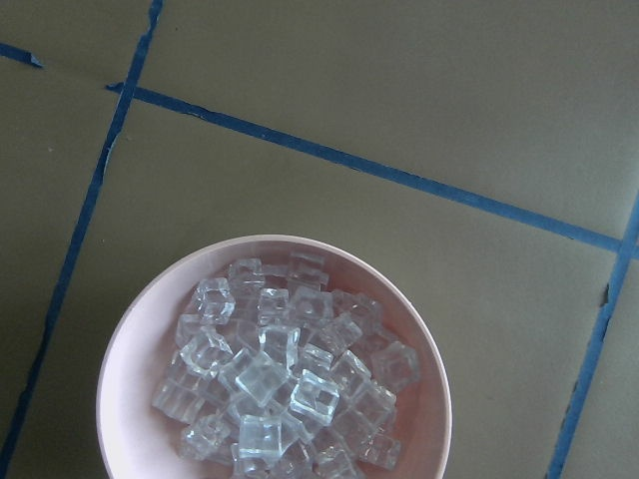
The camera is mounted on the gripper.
The real width of the ice at (395, 363) is roughly 3.1 centimeters.
